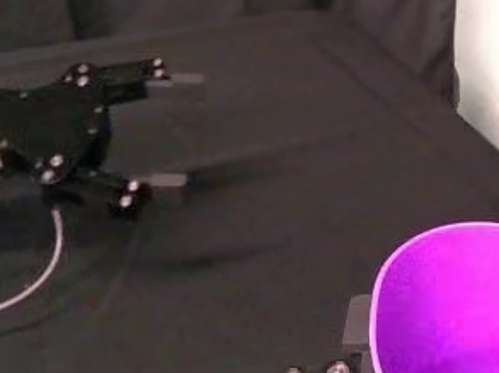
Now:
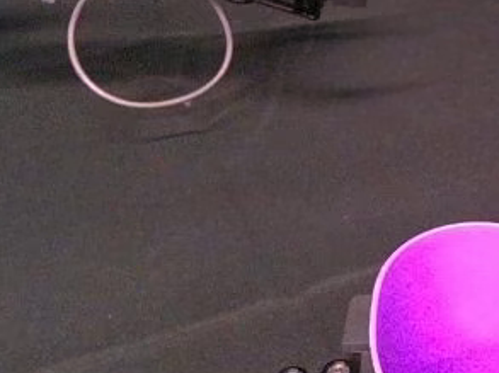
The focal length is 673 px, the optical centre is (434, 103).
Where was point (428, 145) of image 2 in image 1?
[265, 328]
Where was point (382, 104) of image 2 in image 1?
[231, 274]
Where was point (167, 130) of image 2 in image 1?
[2, 323]
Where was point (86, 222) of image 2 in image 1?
out of view
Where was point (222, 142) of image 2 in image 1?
[55, 336]
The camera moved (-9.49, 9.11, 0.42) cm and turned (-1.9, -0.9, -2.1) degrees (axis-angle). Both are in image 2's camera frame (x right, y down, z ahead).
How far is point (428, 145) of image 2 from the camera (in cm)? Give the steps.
In image 1: (265, 328)
Lens distortion: small
Corrected for the turn = (265, 328) rotated by (1.9, 0.9, 2.1) degrees = (270, 297)
Shift in x = 270 - 428 = -158 px
Pixels from centre = 270 - 434 = -164 px
Depth = (focal length * move right - pixels from centre * move ahead) / shift = (673 * (-9.49) - (-164) * 0.42) / (-158) = (-6386.77 - (-68.88)) / (-158) = -6317.89 / (-158) = 40.0 cm
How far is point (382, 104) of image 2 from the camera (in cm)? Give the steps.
In image 1: (231, 274)
Lens distortion: small
Corrected for the turn = (231, 274) rotated by (1.9, 0.9, 2.1) degrees = (238, 242)
Shift in x = 238 - 382 = -144 px
Pixels from centre = 238 - 434 = -196 px
Depth = (focal length * move right - pixels from centre * move ahead) / shift = (673 * (-9.49) - (-196) * 0.42) / (-144) = (-6386.77 - (-82.32)) / (-144) = -6304.45 / (-144) = 43.8 cm
